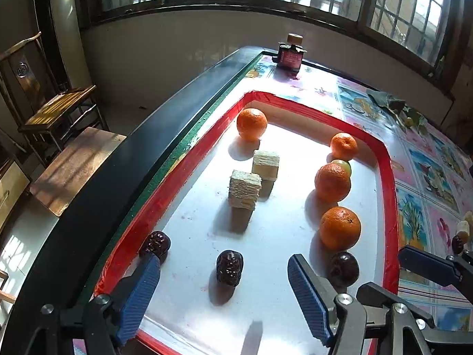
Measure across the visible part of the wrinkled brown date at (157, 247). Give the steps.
Real size ≈ 1.8 cm
Edge pixels: (145, 240), (166, 253)
Size in pixels = sqrt((166 - 145)^2 + (253 - 240)^2) = 25 px
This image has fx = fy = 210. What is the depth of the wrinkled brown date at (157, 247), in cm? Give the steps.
Distance from the camera = focal length * real size / size in pixels = 210 * 1.8 / 25 = 15.1 cm
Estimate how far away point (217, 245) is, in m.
0.164
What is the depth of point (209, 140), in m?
0.207
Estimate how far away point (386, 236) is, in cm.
16.1
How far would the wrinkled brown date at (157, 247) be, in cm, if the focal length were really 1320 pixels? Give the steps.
Distance from the camera = focal length * real size / size in pixels = 1320 * 1.8 / 25 = 95.0 cm
